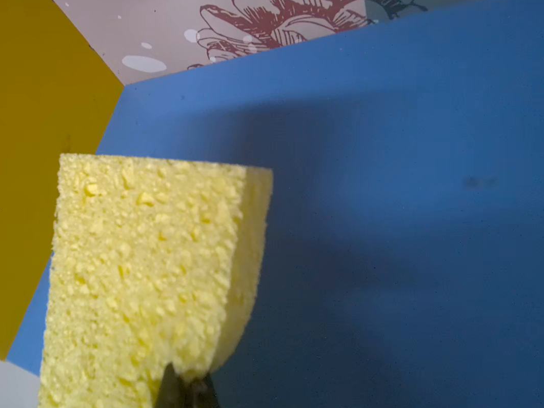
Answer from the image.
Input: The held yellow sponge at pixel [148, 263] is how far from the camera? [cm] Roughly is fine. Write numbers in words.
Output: nine centimetres
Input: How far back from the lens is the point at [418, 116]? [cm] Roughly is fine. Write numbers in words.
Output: seventeen centimetres
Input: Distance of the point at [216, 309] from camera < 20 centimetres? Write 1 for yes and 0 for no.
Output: 1
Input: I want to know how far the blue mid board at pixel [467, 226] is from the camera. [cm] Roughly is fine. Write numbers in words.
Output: fourteen centimetres
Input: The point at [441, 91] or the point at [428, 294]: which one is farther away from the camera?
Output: the point at [441, 91]
